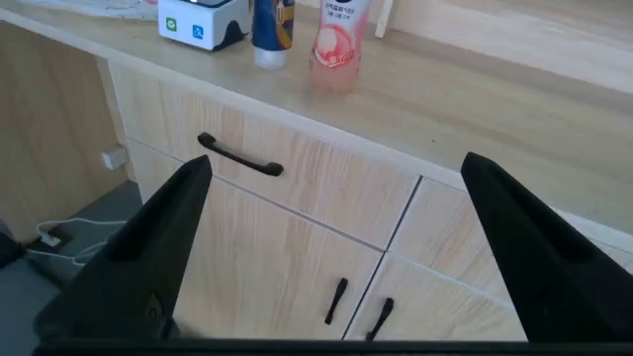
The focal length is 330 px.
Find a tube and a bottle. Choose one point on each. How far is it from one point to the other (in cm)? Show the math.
Tube: at (272, 29), depth ≈ 42.0 cm
Bottle: at (339, 44), depth ≈ 37.9 cm
Difference across the image ≈ 9.2 cm
Depth difference = 42.0 − 37.9 = 4.1 cm
Total distance = √(difference across the image² + depth difference²) = √(9.2² + 4.1²) = 10.1 cm
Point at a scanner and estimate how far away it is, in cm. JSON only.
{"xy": [198, 20], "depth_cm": 45.1}
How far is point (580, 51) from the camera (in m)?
0.587
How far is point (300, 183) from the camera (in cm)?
41.7
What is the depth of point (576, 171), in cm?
36.5
